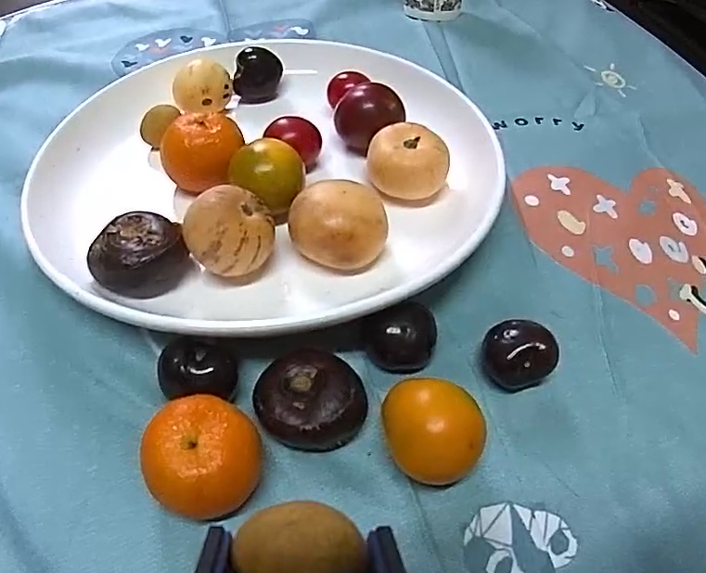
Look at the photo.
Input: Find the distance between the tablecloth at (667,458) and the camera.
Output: Approx. 22.2 centimetres.
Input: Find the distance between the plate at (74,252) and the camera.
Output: Approx. 26.3 centimetres.
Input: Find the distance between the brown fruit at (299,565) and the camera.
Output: Approx. 9.9 centimetres.
